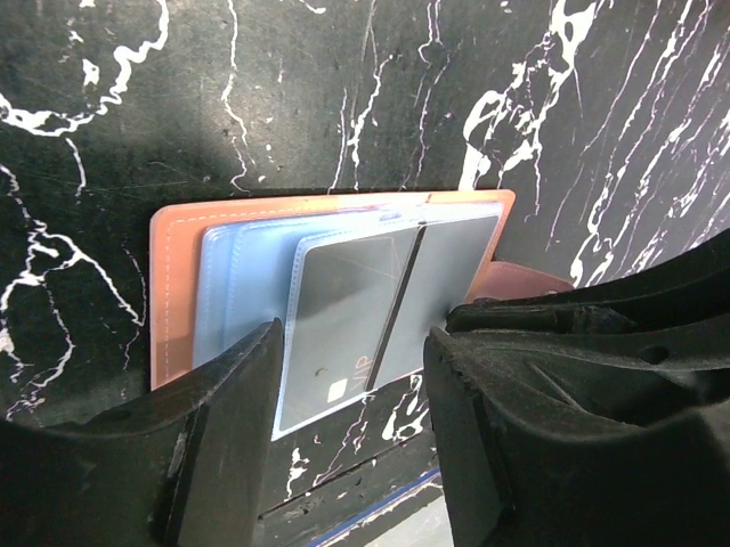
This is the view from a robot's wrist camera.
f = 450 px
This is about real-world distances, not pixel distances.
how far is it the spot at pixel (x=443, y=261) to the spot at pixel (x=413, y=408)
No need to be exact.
117 mm
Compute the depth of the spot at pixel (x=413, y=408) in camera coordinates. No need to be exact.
272 mm
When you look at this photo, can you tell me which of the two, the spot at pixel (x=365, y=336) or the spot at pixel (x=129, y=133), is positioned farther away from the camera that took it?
The spot at pixel (x=365, y=336)
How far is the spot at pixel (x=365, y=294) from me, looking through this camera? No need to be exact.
174 mm
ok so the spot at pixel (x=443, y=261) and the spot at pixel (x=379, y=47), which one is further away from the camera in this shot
The spot at pixel (x=443, y=261)
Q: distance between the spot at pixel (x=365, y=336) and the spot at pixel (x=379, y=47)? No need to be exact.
109 mm
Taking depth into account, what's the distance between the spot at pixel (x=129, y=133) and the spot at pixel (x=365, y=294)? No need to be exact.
99 mm
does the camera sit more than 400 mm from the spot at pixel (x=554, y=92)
No
